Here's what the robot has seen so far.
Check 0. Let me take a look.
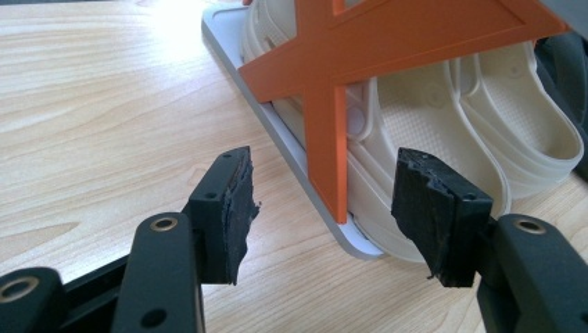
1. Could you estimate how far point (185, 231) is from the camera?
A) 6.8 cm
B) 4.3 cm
A) 6.8 cm
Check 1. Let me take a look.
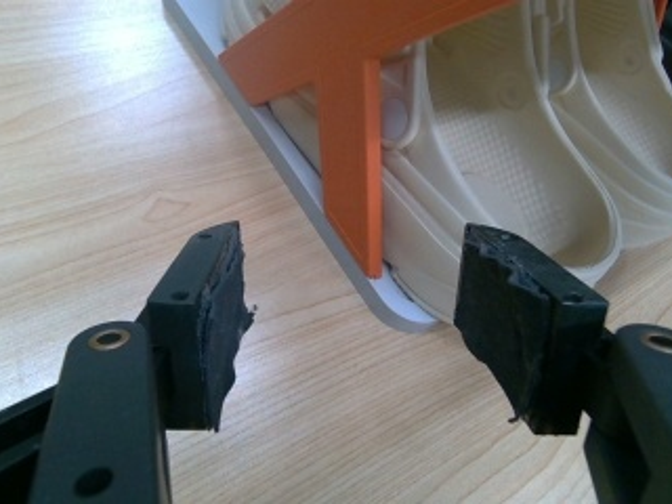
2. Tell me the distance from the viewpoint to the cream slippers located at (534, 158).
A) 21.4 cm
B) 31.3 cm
A) 21.4 cm
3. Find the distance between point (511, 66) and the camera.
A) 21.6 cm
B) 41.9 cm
A) 21.6 cm
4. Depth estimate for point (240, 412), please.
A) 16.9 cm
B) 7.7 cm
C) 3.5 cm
A) 16.9 cm
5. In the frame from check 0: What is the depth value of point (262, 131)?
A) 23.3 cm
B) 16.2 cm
A) 23.3 cm
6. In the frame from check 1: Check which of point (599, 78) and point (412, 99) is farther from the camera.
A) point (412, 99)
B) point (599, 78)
B) point (599, 78)
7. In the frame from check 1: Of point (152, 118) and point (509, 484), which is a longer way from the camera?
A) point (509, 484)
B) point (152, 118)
B) point (152, 118)
